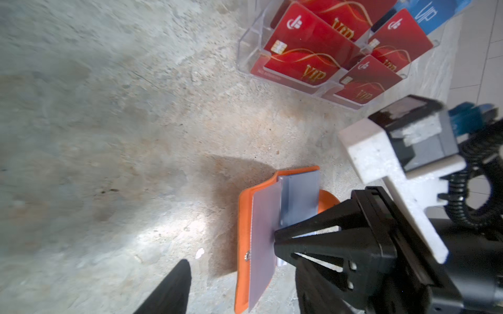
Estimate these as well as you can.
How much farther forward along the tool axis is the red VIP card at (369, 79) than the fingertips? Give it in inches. 6.0 inches
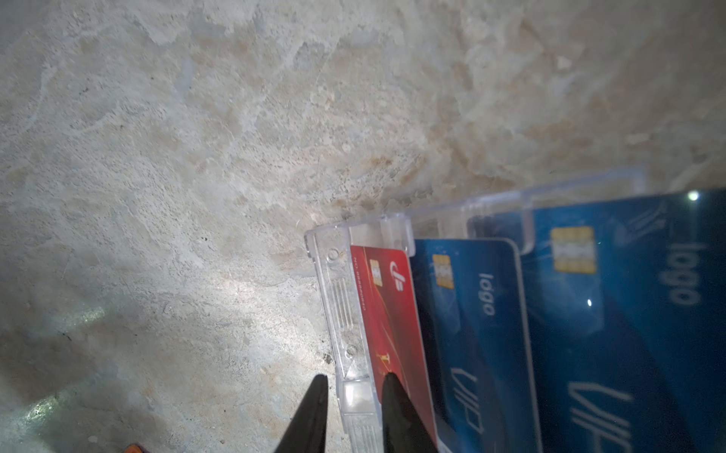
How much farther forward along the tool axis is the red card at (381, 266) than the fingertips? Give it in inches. 1.2 inches
